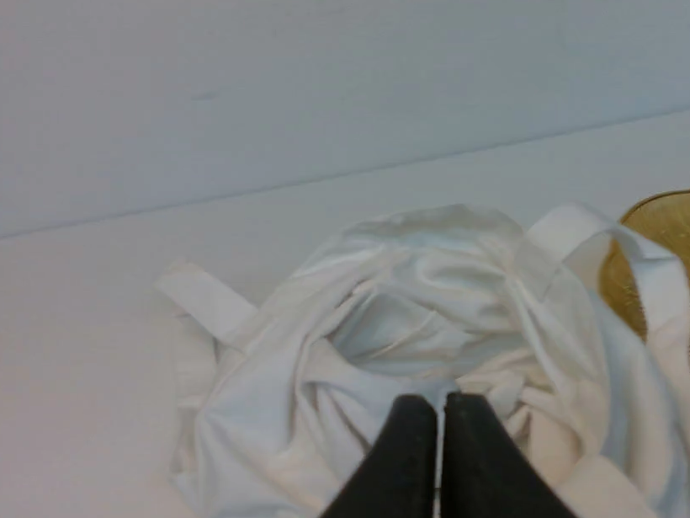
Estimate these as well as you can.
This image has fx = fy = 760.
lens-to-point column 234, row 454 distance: 13 inches
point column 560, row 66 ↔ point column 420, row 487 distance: 23 inches
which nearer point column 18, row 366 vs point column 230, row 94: point column 18, row 366
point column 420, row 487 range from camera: 3 inches
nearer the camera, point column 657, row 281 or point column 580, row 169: point column 657, row 281
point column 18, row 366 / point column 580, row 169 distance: 17 inches
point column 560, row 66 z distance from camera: 24 inches
